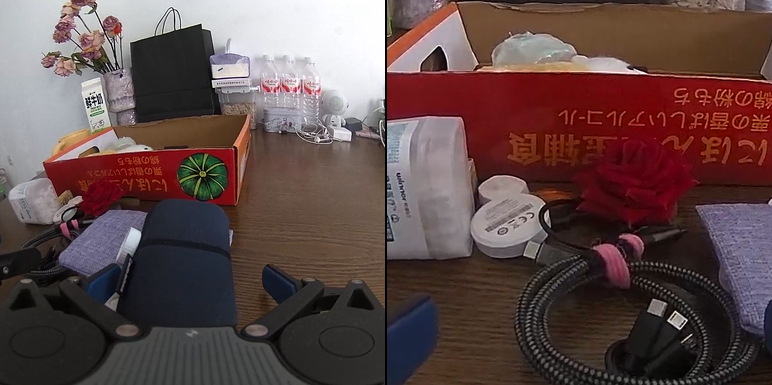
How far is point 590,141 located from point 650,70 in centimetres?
23.3

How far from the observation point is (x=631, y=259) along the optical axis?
0.742 feet

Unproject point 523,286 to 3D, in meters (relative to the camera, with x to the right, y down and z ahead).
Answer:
(-0.026, 0.043, 0.233)

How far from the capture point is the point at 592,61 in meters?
0.365

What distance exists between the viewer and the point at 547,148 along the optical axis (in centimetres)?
29.4

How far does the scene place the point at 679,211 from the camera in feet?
0.935

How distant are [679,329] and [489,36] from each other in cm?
37.9

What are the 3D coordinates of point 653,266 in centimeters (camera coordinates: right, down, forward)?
(3.2, 3.2, 21.9)

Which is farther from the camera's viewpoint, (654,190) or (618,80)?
(618,80)

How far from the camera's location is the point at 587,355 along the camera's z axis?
19.7 centimetres

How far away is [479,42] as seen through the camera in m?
0.485

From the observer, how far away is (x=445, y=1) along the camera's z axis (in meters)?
0.667

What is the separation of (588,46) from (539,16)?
0.185 feet

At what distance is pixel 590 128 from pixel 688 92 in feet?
0.190

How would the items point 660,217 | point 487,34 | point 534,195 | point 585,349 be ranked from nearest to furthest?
1. point 585,349
2. point 660,217
3. point 534,195
4. point 487,34

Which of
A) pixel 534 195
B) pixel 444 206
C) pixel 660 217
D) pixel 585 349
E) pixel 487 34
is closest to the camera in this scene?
pixel 585 349

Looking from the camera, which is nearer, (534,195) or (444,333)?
(444,333)

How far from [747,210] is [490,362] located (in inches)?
5.53

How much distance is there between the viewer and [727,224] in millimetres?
228

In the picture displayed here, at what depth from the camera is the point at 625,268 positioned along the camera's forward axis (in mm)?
218

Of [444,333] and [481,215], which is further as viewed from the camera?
[481,215]

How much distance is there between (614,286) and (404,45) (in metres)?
0.229

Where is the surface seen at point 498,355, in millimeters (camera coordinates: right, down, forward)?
(-33, 65, 197)
